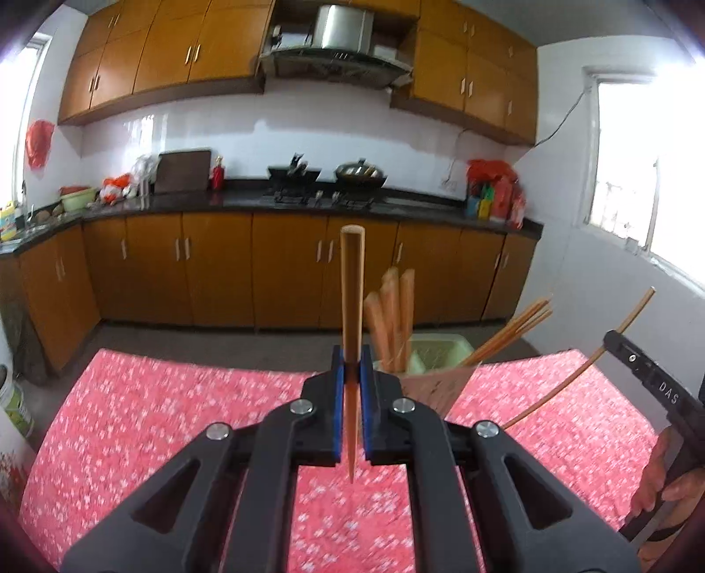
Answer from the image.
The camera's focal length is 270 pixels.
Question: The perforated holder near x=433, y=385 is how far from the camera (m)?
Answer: 0.297 m, roughly.

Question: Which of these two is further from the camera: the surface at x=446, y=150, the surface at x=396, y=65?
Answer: The surface at x=446, y=150 is the more distant one.

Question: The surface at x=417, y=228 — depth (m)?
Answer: Close to 1.438 m.

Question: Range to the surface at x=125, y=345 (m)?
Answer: Its depth is about 1.158 m.

